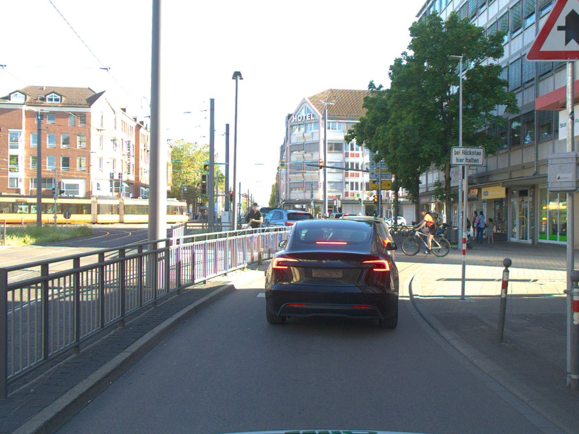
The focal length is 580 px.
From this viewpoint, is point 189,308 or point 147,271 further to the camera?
point 189,308

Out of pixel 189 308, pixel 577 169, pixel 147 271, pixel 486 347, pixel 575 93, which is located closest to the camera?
pixel 486 347

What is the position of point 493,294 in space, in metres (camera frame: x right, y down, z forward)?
(3.89, 1.41, 11.09)

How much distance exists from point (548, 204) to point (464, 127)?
5928mm

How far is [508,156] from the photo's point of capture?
112ft

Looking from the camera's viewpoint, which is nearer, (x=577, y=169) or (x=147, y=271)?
(x=147, y=271)

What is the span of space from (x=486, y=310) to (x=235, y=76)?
8.10 m

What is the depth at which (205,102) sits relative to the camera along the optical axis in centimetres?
2531

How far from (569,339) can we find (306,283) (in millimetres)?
3260

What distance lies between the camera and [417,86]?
1131 inches

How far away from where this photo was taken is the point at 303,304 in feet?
24.4

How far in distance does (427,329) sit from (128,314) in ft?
13.0

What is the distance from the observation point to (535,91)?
99.7 feet

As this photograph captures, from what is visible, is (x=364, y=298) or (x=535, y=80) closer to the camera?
(x=364, y=298)

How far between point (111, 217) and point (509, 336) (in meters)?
72.2

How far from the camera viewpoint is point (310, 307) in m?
7.44

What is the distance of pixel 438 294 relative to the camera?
1109 cm

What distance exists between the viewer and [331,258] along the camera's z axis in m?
7.45

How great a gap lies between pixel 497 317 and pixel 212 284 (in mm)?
5287

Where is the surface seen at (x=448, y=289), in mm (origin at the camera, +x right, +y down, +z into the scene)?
(3210, 1401, 11733)

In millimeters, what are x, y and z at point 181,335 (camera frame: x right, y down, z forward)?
(-1342, 1402, 7277)

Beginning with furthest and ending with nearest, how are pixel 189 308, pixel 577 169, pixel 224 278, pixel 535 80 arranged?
pixel 535 80 > pixel 577 169 > pixel 224 278 > pixel 189 308

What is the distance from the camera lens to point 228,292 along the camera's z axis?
1103cm
